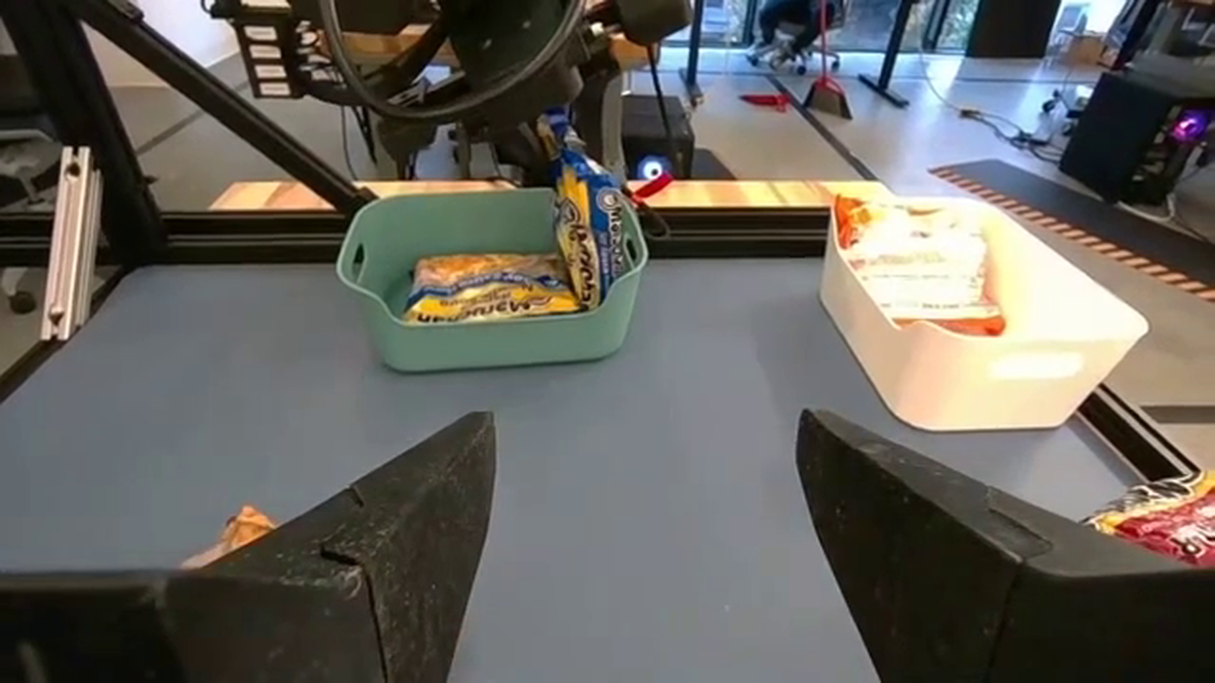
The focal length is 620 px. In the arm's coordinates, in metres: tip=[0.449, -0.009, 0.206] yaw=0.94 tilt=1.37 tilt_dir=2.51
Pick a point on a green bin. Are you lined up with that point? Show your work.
Green bin: at (407, 228)
Going straight down, the gripper lands: below the picture
Offset right in the picture ≈ -0.163 m
Offset up in the picture ≈ 0.376 m
Picture right, in the arm's axes = (cos(yaw), sin(yaw)) = (cos(0.94), sin(0.94)) = (0.590, 0.808)
Picture up, in the arm's axes = (-sin(yaw), cos(yaw)) = (-0.808, 0.590)
Move = offset right * picture right + offset up * picture up = -0.163 * (0.590, 0.808) + 0.376 * (-0.808, 0.590) = (-0.400, 0.090) m
Target = tip + move = (0.449, -0.009) + (-0.400, 0.090) = (0.049, 0.081) m
Distance to move = sqrt((-0.400)^2 + 0.090^2) = 0.410 m
Lined up (within 0.02 m)? 0.410 >= 0.02, so no
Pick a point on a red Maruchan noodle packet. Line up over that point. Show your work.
Red Maruchan noodle packet: at (1162, 515)
Going straight down, the gripper lands: below the picture
Offset right in the picture ≈ 0.208 m
Offset up in the picture ≈ 0.083 m
Picture right, in the arm's axes = (cos(yaw), sin(yaw)) = (cos(0.94), sin(0.94)) = (0.590, 0.808)
Picture up, in the arm's axes = (-sin(yaw), cos(yaw)) = (-0.808, 0.590)
Move = offset right * picture right + offset up * picture up = 0.208 * (0.590, 0.808) + 0.083 * (-0.808, 0.590) = (0.056, 0.217) m
Target = tip + move = (0.449, -0.009) + (0.056, 0.217) = (0.505, 0.208) m
Distance to move = sqrt(0.056^2 + 0.217^2) = 0.224 m
Lined up to begin with (within 0.02 m)? 0.224 >= 0.02, so no
